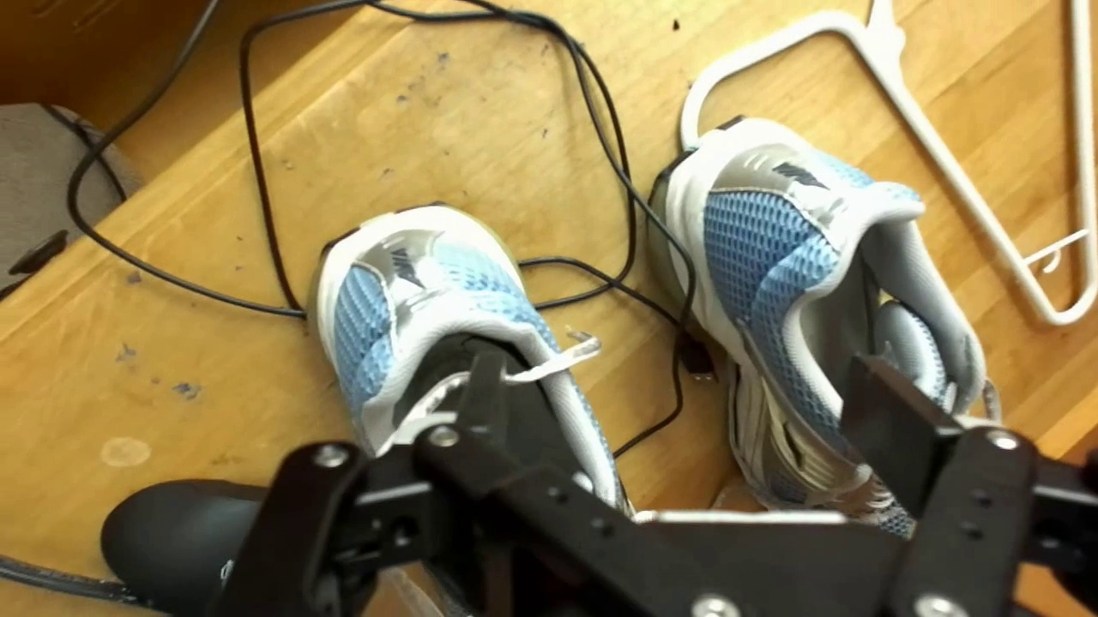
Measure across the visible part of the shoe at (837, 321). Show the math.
True span ≈ 9.2 cm
Edges: (730, 356), (946, 286)
Span in pixels = √((946 − 730)² + (356 − 286)²) = 227 px
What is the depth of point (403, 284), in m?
0.20
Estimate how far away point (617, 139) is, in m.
0.28
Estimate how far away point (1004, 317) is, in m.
0.40
